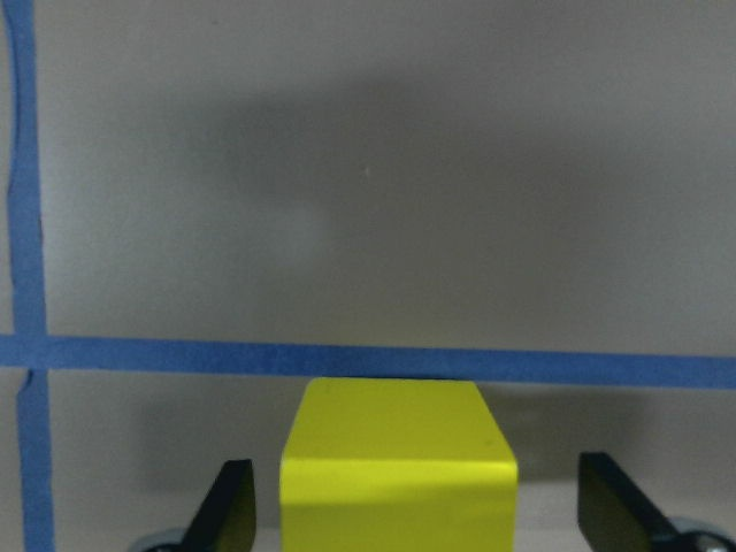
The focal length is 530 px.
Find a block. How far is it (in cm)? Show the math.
Pixel: (397, 465)
Edge pixels: (281, 465), (515, 465)
Span in pixels = 515 - 281 = 234 px
Real span ≈ 4.9 cm
Distance = focal length × real span / span in pixels = 530 × 4.9 / 234 = 11.1 cm
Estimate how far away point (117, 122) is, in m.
0.151
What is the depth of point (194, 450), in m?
0.164
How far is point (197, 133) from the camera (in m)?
0.152
